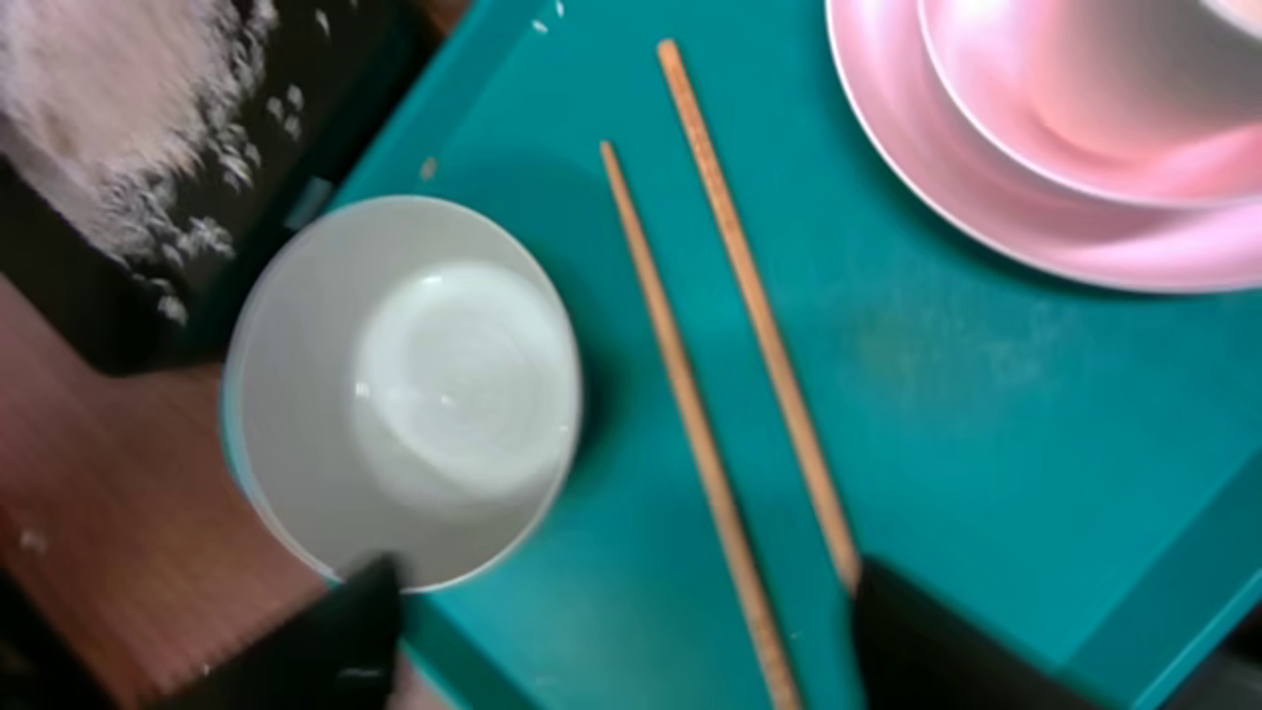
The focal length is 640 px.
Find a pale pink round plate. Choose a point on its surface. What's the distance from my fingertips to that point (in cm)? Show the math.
Where the fingertips would meet: at (624, 587), depth: about 9.5 cm
Pale pink round plate: at (1115, 245), depth: about 18.5 cm
Ahead = object depth - fingertip depth = 18.5 - 9.5 = 9.0 cm
Right of the fingertips: about 14.3 cm
Down from the fingertips: about -6.6 cm
Total distance = sqrt(ahead^2 + right^2 + down^2) = sqrt(9.0^2 + 14.3^2 + (-6.6)^2) = 18.1 cm
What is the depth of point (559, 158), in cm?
23.6
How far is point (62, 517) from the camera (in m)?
0.286
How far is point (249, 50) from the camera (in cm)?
27.1
